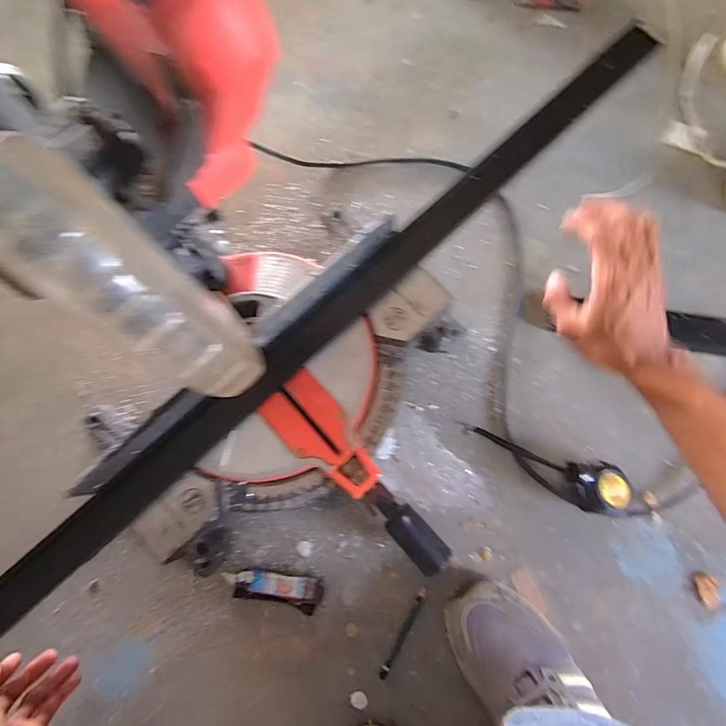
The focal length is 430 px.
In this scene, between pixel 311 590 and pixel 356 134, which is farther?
pixel 356 134

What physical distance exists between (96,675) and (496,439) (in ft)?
1.821

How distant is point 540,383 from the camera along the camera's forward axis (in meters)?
0.547

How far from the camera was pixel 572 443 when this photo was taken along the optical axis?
52.9cm

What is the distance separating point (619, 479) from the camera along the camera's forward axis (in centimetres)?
48.4

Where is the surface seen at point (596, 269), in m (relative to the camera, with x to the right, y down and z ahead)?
(0.203, -0.081, 0.369)

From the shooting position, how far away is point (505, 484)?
0.522 metres

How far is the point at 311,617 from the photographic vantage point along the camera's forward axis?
503 mm

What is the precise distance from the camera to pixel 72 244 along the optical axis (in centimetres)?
15.3

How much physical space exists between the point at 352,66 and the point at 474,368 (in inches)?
19.34

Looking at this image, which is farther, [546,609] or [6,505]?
[6,505]

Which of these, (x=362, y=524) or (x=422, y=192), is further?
(x=422, y=192)

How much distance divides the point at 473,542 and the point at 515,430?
14.5 centimetres

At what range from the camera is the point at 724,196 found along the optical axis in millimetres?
583

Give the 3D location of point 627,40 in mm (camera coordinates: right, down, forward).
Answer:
(325, -396, 522)

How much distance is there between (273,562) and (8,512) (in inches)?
14.05

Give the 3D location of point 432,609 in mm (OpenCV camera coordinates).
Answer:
(82, 288, 497)

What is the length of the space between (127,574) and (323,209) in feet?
1.743

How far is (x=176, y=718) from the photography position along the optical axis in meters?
0.492

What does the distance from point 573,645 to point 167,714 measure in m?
0.476

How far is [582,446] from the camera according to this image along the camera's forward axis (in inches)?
20.74
